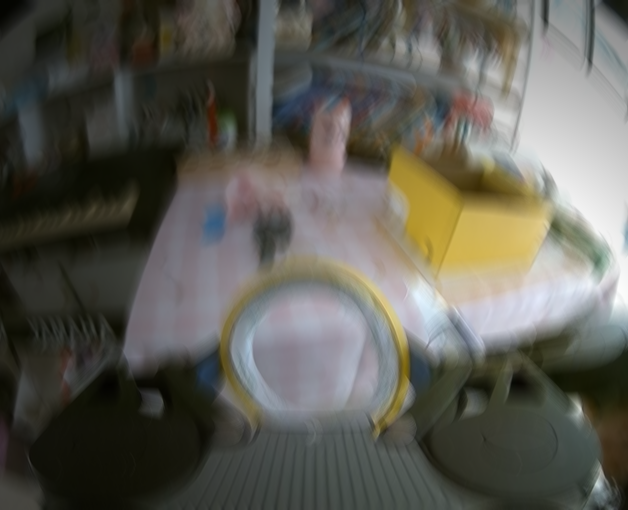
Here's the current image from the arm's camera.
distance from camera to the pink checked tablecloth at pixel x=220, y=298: 0.328 m.
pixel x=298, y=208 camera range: 0.516 m.
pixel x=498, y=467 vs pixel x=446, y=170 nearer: Pixel x=498, y=467.
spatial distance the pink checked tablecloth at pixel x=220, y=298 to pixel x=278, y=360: 0.098 m.
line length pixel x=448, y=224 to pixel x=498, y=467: 0.362 m.
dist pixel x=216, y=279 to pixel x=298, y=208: 0.222 m.
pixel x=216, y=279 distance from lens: 0.355 m.
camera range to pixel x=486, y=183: 0.530 m.
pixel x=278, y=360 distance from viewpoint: 0.316 m.
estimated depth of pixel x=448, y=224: 0.359 m.
